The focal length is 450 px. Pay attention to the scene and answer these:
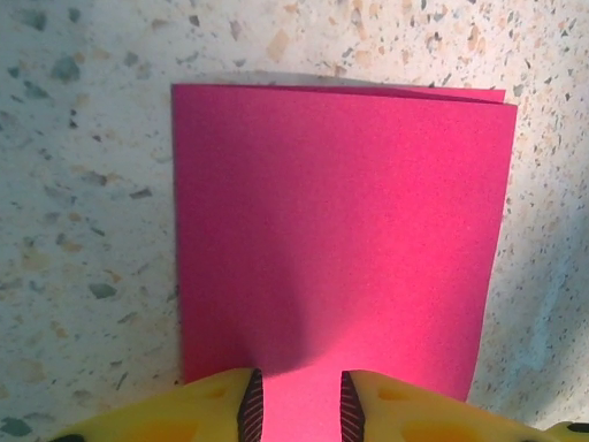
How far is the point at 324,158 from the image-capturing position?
90 mm

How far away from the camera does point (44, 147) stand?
64mm

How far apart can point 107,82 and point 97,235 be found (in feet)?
0.08

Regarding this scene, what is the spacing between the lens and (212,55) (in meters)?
0.07

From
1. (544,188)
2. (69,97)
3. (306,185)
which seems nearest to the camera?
(69,97)

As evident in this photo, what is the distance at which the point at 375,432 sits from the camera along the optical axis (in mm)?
64

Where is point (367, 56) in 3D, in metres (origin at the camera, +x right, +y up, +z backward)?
(0.015, 0.033, -0.091)

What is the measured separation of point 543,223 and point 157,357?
133 mm

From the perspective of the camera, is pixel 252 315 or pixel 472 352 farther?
pixel 472 352

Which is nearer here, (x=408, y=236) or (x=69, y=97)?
(x=69, y=97)

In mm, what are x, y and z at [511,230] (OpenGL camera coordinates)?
(69, -3, -142)

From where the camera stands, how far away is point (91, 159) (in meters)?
0.07

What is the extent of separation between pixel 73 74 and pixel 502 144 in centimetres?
10.6

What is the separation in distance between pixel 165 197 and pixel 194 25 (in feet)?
0.09

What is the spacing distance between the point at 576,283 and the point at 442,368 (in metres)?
0.09

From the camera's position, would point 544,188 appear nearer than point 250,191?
No

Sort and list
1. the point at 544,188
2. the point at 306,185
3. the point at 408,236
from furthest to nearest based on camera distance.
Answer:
the point at 544,188
the point at 408,236
the point at 306,185

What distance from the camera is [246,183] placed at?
8.3 cm

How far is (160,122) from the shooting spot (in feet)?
0.24

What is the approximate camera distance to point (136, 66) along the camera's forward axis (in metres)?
0.07

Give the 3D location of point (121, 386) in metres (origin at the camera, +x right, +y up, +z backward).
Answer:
(-0.032, -0.031, -0.082)

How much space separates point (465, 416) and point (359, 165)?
51 millimetres

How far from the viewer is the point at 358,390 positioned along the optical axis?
0.08 m
